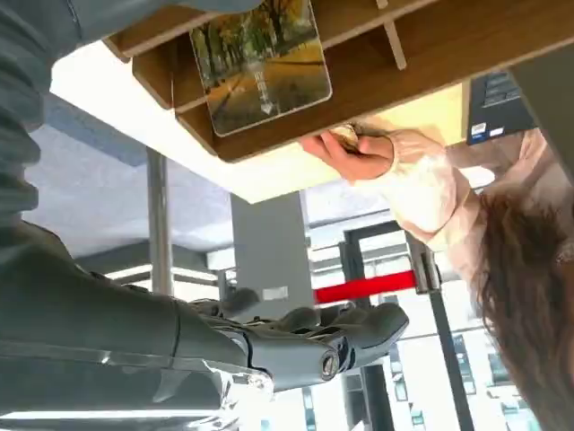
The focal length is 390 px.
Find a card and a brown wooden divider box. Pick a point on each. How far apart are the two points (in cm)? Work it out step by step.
Card: at (261, 58), depth ≈ 15.4 cm
Brown wooden divider box: at (420, 54), depth ≈ 16.1 cm
Gap in the image plane ≈ 6.6 cm
Depth gap = 16.1 − 15.4 = 0.7 cm
Total distance = √(gap in the image plane² + depth gap²) = √(6.6² + 0.7²) = 6.6 cm
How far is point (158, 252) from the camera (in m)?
1.393
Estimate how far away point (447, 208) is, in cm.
59.3
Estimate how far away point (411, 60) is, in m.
0.162
